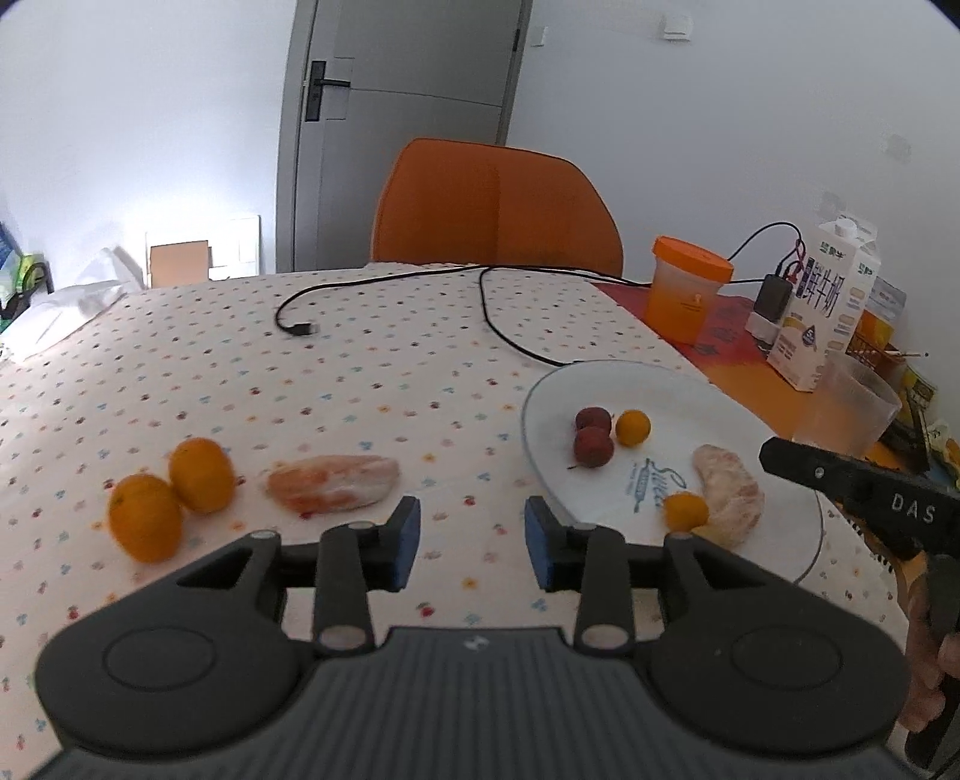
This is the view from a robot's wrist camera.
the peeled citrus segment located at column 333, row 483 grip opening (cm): 3
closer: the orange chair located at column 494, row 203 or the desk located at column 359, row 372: desk
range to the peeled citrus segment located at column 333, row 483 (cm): 21
